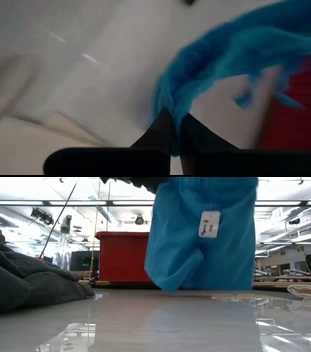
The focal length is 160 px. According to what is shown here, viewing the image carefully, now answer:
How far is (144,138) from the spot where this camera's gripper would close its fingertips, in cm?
4.6

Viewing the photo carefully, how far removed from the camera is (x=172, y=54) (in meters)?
0.377

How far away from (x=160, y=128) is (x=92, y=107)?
0.267 metres

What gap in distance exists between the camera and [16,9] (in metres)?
0.266

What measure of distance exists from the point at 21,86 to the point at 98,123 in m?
0.143

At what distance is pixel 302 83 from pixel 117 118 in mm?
497

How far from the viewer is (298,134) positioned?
37.7 centimetres

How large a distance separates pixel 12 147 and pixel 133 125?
0.660 ft

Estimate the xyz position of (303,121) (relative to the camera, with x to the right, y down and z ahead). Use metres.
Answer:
(0.361, 0.082, 0.382)

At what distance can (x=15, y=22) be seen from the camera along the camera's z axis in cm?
26.6

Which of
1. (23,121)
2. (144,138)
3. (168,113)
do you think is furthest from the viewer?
(23,121)

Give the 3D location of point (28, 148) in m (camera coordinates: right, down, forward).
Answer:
(-0.206, 0.098, 0.252)

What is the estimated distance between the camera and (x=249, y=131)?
46.0cm

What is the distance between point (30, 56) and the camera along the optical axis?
27.3 centimetres

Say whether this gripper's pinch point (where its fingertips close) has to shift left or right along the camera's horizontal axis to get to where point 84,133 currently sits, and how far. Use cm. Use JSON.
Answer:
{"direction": "left", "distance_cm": 14.2}

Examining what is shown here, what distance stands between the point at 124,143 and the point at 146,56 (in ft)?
0.633

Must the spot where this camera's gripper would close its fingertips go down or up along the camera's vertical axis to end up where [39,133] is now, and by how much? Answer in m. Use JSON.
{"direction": "down", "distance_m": 0.058}

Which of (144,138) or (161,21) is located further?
(161,21)

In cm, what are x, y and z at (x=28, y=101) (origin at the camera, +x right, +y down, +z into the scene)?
(-21.8, 2.3, 26.6)

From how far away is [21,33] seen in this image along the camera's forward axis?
0.881 feet

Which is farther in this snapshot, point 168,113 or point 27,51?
point 27,51

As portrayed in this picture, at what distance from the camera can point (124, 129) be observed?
0.332m

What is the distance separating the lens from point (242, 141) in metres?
0.450

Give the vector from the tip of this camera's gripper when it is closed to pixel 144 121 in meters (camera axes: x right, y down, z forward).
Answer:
(-0.037, 0.056, 0.239)

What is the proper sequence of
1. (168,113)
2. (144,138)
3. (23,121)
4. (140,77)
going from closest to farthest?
(144,138) < (168,113) < (23,121) < (140,77)

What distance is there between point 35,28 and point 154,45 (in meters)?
0.227
